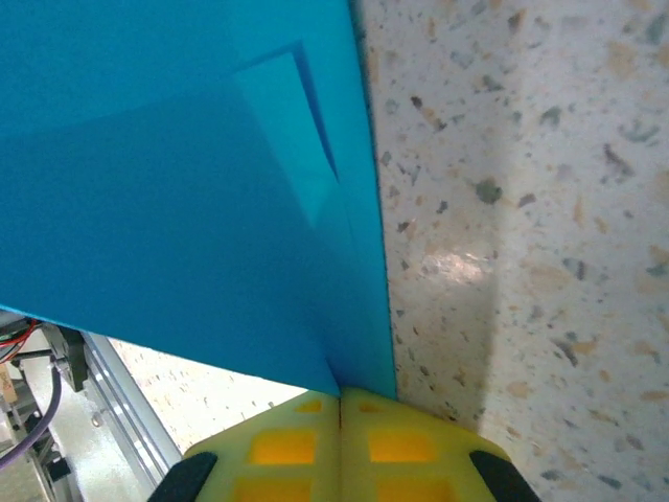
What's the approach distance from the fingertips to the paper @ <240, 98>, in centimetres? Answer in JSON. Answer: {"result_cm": 1.1}
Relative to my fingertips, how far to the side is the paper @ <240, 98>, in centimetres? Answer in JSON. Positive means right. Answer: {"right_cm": -1.9}
